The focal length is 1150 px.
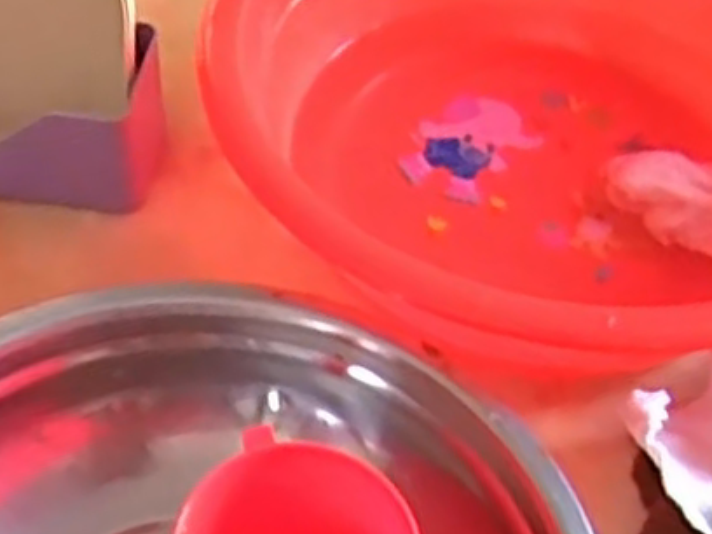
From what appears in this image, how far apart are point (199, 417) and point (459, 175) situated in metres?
0.187

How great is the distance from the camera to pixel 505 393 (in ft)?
1.568

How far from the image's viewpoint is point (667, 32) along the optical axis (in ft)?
1.934

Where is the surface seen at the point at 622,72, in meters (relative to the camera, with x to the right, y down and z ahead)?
(0.136, -0.099, 0.590)

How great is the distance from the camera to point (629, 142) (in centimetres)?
56.1

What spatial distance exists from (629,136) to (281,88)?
17.4 cm

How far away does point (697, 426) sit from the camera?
1.494 feet

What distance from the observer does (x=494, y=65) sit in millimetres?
593

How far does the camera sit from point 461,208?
53.1 cm

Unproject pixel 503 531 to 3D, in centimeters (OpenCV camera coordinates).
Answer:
(5.0, 9.0, 38.5)

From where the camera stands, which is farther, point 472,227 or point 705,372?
point 472,227

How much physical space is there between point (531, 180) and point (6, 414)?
26.4cm

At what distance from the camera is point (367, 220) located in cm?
52.4

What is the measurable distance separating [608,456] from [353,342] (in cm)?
12.2

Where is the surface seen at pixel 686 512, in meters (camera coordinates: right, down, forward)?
(0.118, 0.088, 0.404)

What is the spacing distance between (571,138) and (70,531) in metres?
0.302

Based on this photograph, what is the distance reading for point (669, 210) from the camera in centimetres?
51.7

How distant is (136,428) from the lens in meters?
0.425

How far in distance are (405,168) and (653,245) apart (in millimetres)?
120
